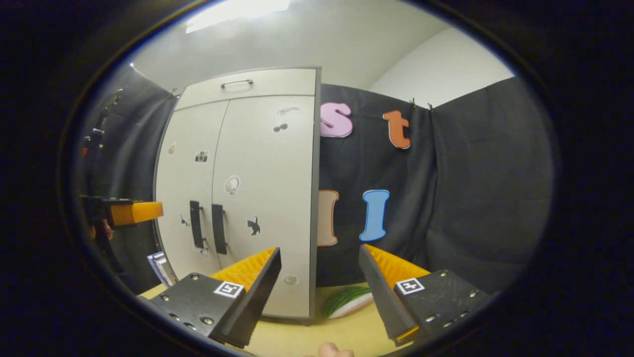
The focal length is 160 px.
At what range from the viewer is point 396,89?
123.3cm

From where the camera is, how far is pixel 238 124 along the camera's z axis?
36.6cm

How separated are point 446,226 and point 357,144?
2.287 ft

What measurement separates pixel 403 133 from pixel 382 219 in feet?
1.82

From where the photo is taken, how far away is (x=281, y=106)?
38.0 centimetres

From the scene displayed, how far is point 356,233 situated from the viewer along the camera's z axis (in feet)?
2.42

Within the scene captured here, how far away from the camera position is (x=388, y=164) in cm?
75.8

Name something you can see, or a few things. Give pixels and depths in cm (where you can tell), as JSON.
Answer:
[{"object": "watermelon slice", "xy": [346, 300], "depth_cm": 50.2}, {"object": "yellow table", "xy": [317, 334]}]

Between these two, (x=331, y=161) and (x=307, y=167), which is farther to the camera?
(x=331, y=161)

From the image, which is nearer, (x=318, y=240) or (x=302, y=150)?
(x=302, y=150)

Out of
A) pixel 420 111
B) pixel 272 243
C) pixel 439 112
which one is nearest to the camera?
pixel 272 243

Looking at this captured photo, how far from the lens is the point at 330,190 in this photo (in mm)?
734

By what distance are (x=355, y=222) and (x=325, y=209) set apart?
16.5cm

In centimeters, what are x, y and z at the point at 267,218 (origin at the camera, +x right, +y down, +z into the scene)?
(-12.0, 9.9, 35.6)

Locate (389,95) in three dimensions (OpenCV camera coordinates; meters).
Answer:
(0.766, -1.047, 1.357)

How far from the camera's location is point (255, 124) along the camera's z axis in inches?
14.56

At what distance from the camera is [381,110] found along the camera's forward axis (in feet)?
2.60

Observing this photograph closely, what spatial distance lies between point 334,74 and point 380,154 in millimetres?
1575
